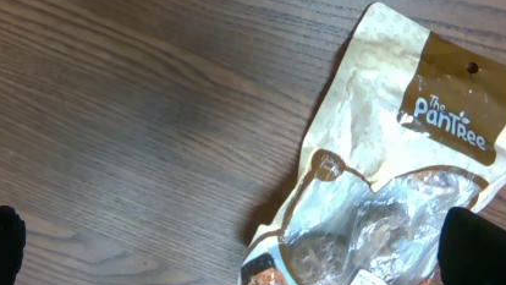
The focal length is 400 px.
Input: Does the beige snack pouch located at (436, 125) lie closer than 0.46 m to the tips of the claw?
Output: yes
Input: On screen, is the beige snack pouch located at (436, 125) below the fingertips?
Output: no
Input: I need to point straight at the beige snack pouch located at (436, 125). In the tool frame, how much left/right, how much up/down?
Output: right by 0.130 m / down by 0.055 m
